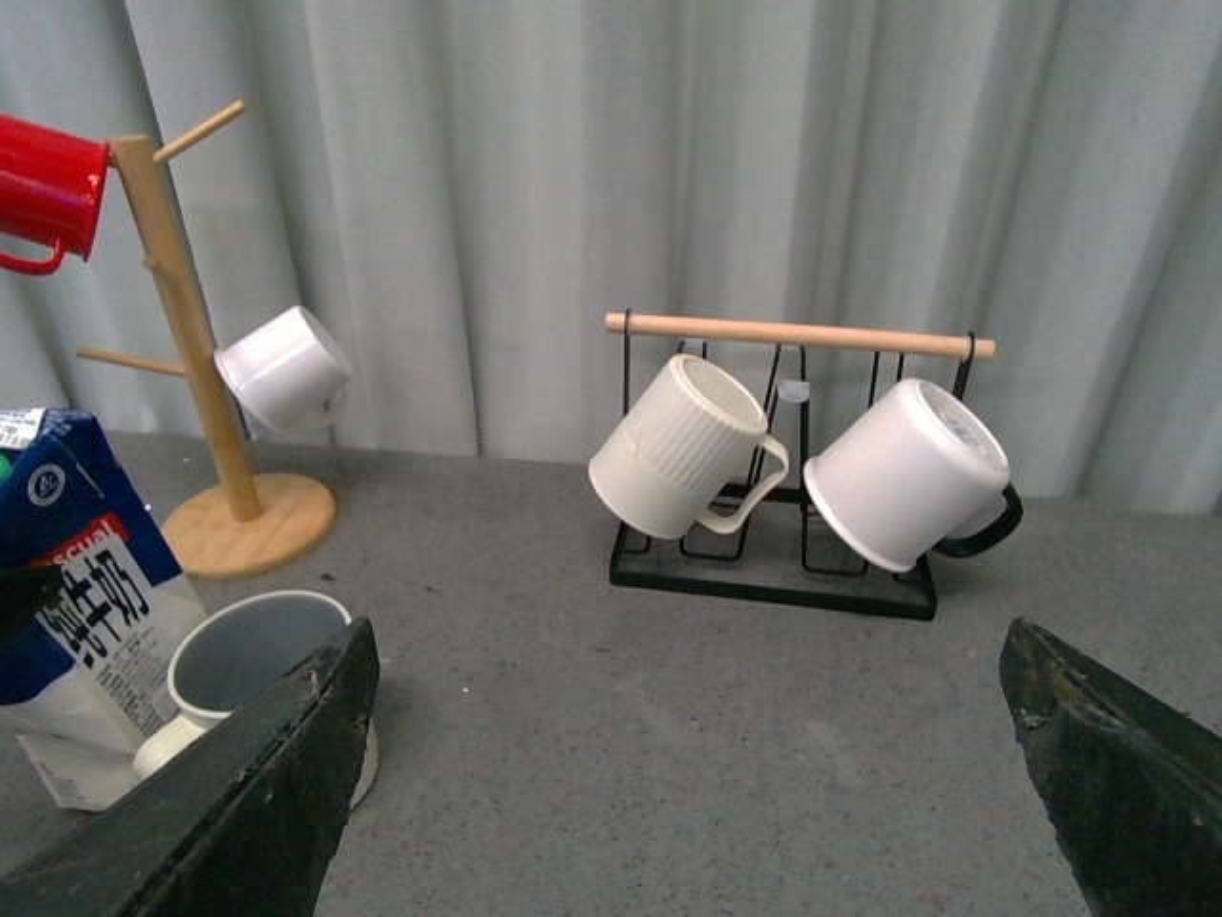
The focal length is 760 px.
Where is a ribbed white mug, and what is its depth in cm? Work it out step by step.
Location: (678, 449)
Opposite edges: (638, 529), (748, 392)
Apparent size = sqrt((748 - 638)^2 + (529 - 392)^2) = 176 px
Real size: about 11.3 cm
Distance from the camera = focal length * real size / apparent size = 760 * 11.3 / 176 = 48.8 cm
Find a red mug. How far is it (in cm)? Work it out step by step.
Location: (48, 191)
Opposite edges: (55, 130), (55, 272)
Apparent size = 272 - 130 = 142 px
Real size: about 7.8 cm
Distance from the camera = focal length * real size / apparent size = 760 * 7.8 / 142 = 41.7 cm
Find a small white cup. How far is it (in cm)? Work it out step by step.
Location: (289, 369)
Opposite edges: (244, 406), (339, 349)
Apparent size = sqrt((339 - 244)^2 + (406 - 349)^2) = 111 px
Real size: about 7.6 cm
Distance from the camera = focal length * real size / apparent size = 760 * 7.6 / 111 = 52.0 cm
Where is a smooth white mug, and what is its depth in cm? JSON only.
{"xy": [915, 480], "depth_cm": 43.5}
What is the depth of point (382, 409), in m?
0.689
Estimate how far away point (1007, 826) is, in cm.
38.3
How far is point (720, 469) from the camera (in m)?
0.475
